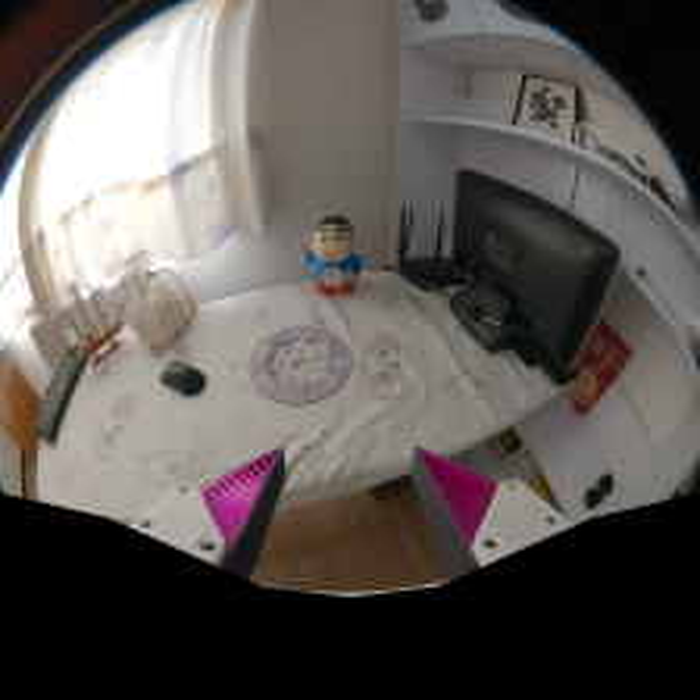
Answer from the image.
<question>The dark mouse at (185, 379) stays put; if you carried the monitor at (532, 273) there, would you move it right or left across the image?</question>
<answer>left</answer>
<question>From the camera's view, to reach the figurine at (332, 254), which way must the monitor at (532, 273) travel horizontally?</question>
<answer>left</answer>
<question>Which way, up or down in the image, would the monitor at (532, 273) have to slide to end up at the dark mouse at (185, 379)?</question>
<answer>down</answer>
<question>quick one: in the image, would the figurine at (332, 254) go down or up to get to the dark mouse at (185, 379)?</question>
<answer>down</answer>
